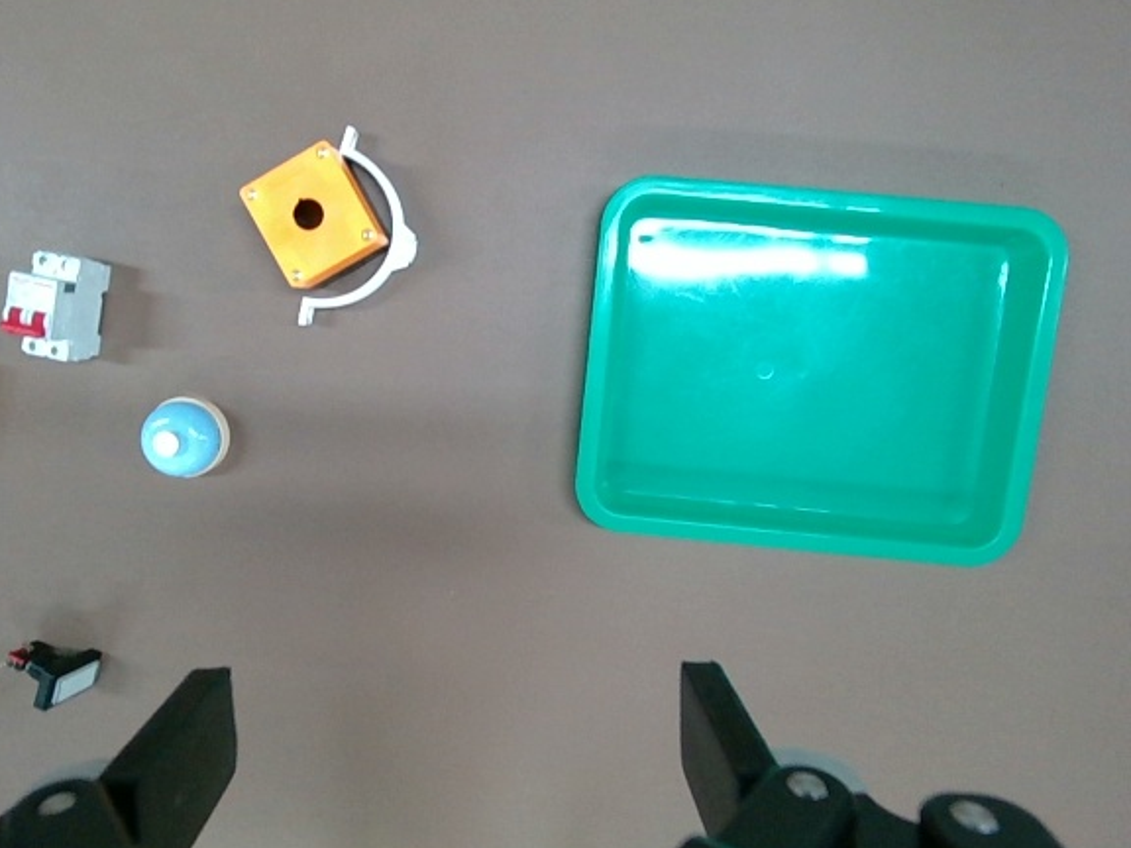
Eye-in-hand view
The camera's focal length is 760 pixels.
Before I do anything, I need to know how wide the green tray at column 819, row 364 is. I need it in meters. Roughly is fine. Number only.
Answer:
0.33
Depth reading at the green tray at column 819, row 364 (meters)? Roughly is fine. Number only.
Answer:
0.58
